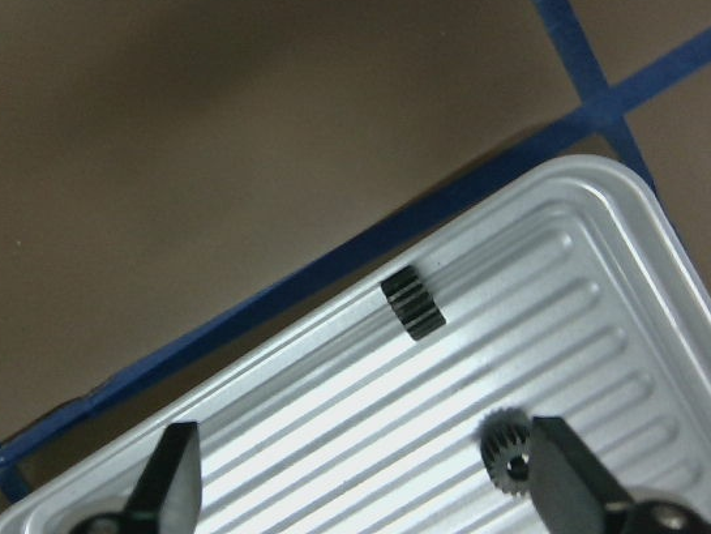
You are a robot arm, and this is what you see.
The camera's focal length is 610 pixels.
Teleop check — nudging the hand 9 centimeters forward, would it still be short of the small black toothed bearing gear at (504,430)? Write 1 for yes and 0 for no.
0
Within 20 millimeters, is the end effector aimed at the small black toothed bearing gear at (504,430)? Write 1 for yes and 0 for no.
0
